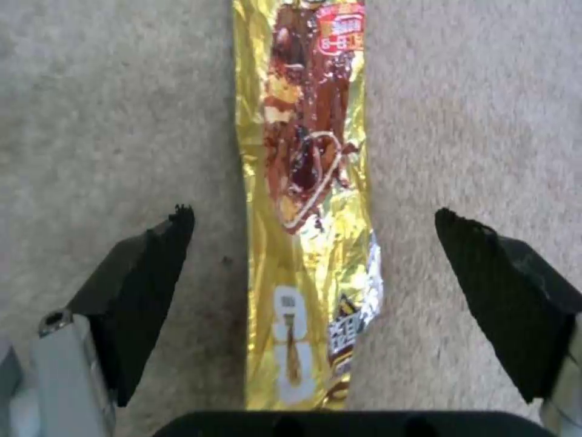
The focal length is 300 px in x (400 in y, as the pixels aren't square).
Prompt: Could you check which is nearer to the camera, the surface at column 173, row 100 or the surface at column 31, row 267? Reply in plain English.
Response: Between the surface at column 31, row 267 and the surface at column 173, row 100, the nearer to the camera turns out to be the surface at column 31, row 267.

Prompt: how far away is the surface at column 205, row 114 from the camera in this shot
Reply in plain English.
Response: The distance between the lens and the surface at column 205, row 114 is 130 millimeters.

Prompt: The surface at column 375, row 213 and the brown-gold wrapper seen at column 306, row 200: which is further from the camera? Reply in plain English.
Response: From the camera's viewpoint, the farther of the surface at column 375, row 213 and the brown-gold wrapper seen at column 306, row 200 is the surface at column 375, row 213.

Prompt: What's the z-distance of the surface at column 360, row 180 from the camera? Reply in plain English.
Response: From where the picture was taken, the surface at column 360, row 180 is about 146 millimeters away.

